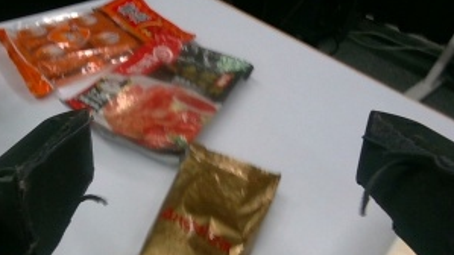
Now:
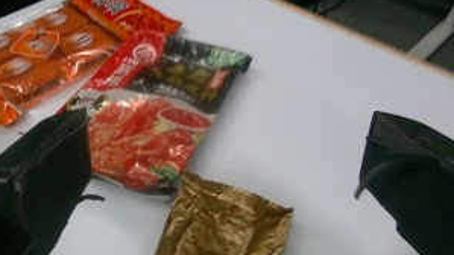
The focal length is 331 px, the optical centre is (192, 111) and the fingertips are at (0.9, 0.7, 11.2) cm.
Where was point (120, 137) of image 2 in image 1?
[141, 111]
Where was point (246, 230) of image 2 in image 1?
[241, 191]
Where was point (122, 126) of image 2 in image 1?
[142, 103]
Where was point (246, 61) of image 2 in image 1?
[249, 70]
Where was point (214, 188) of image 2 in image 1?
[216, 158]
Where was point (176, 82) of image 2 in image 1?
[189, 77]
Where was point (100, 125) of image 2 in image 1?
[124, 100]
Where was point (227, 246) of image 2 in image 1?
[224, 200]
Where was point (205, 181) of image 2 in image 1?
[209, 151]
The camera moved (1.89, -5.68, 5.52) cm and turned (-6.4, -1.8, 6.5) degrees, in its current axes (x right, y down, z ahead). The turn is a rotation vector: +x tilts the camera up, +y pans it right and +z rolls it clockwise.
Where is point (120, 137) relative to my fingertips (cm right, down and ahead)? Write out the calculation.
Same point in image 1: (141, 111)
Lens distortion: small
Without the rotation = (141, 111) rotated by (6.4, 1.8, -6.5) degrees = (150, 79)
Parallax in y = 79 - 137 = -58 px
Pixels from centre = 79 - 111 = -32 px
Depth = (focal length * move down - pixels from centre * move ahead) / parallax = (331 * (-5.68) - (-32) * 5.52) / (-58) = (-1880.08 - (-176.64)) / (-58) = -1703.44 / (-58) = 29.4 cm
Right of the camera = (x - centre x) * depth / focal length = (120 - 192) * 29.4 / 331 = -6.4 cm
Down from the camera = (y - centre y) * depth / focal length = (137 - 111) * 29.4 / 331 = 2.3 cm
Offset = (right, down, depth) - fingertips = (-6.4, 2.3, 29.4) - (0.9, 0.7, 11.2) = (-7.3, 1.6, 18.2) cm
Between the fingers? no
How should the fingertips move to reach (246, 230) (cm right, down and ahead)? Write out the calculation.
Same point in image 1: (241, 191)
Lens distortion: small
Without the rotation = (241, 191) rotated by (6.4, 1.8, -6.5) degrees = (257, 147)
Parallax in y = 147 - 230 = -83 px
Pixels from centre = 147 - 111 = 36 px
Depth = (focal length * move down - pixels from centre * move ahead) / parallax = (331 * (-5.68) - 36 * 5.52) / (-83) = (-1880.08 - 198.72) / (-83) = -2078.8 / (-83) = 25.0 cm
Right of the camera = (x - centre x) * depth / focal length = (246 - 192) * 25.0 / 331 = 4.1 cm
Down from the camera = (y - centre y) * depth / focal length = (230 - 111) * 25.0 / 331 = 9.0 cm
Offset = (right, down, depth) - fingertips = (4.1, 9.0, 25.0) - (0.9, 0.7, 11.2) = (3.2, 8.3, 13.8) cm
Between the fingers? no
